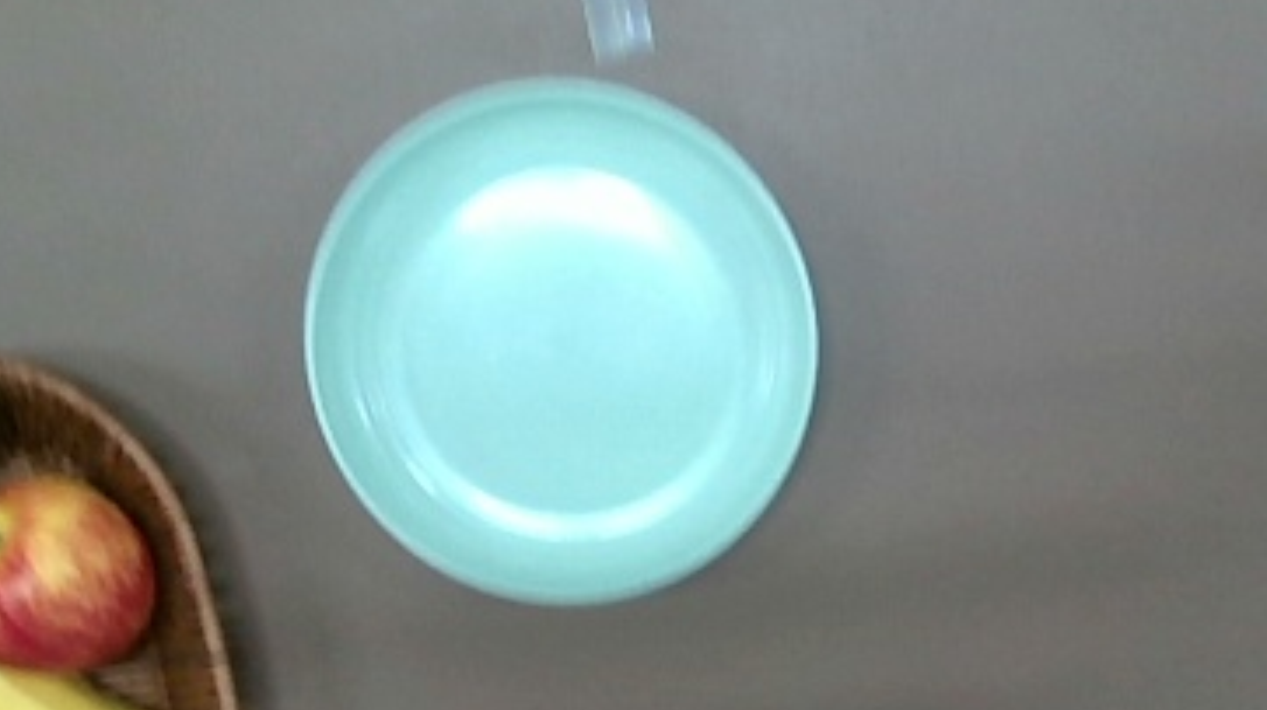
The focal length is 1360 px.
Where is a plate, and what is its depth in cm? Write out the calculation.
Pixel: (561, 306)
Edge pixels: (561, 82), (561, 603)
Apparent span = 603 - 82 = 521 px
True span ≈ 20.1 cm
Depth = focal length * true span / apparent span = 1360 * 20.1 / 521 = 52.5 cm
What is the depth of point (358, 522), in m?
0.560
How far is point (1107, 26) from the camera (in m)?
0.524
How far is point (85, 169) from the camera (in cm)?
53.5
